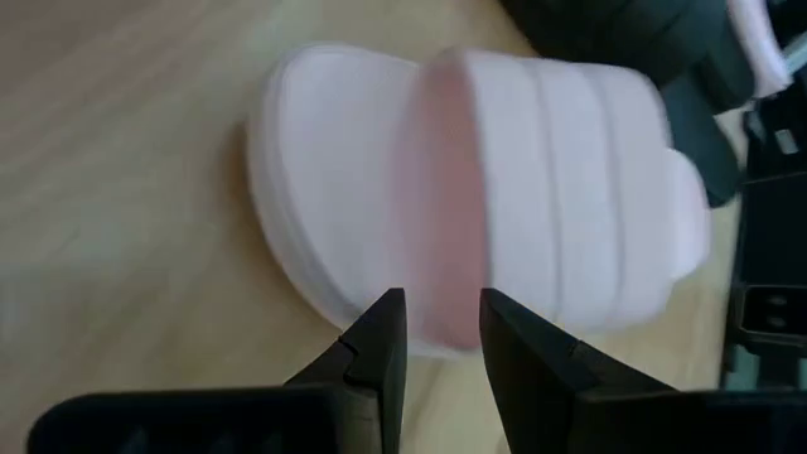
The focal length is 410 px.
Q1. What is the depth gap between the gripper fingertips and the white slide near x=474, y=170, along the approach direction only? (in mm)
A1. 6 mm

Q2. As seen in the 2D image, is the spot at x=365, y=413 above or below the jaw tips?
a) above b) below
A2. b

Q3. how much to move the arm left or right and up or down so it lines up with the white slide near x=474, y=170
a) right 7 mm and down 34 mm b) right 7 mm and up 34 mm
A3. b

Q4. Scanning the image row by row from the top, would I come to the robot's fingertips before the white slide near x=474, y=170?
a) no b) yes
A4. a

